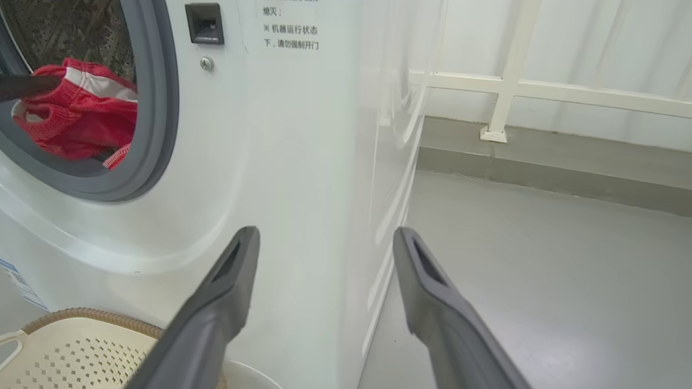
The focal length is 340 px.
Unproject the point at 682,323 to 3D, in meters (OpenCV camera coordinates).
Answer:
(0.545, 0.209, 0.579)

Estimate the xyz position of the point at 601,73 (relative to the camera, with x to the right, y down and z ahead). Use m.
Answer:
(0.629, -0.300, 0.866)

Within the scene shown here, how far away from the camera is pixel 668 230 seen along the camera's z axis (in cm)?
79.1

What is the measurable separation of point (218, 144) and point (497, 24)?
89.5 centimetres

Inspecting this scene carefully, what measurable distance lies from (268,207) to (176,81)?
101 millimetres

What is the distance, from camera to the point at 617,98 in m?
0.873

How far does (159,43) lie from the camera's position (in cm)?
18.9

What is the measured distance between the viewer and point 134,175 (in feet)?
0.878

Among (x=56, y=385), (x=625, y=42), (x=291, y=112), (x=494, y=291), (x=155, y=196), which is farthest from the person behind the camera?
(x=625, y=42)

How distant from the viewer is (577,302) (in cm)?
61.2

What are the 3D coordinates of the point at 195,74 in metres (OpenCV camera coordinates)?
(-0.093, -0.074, 0.196)

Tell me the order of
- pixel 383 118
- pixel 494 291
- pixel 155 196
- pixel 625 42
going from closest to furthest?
pixel 383 118, pixel 155 196, pixel 494 291, pixel 625 42

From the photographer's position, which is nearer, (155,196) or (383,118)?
(383,118)

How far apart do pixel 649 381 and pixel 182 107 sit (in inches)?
26.76

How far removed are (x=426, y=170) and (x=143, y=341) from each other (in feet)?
2.638

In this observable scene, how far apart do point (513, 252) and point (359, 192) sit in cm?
61.9

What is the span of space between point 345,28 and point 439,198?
77.6 centimetres

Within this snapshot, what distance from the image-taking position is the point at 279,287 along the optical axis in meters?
0.255

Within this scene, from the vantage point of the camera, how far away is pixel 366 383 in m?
0.471

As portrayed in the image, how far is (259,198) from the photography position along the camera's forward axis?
21.2 centimetres

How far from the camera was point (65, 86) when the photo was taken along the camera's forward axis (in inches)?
10.53

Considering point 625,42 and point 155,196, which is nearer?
point 155,196

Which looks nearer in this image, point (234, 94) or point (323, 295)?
point (234, 94)
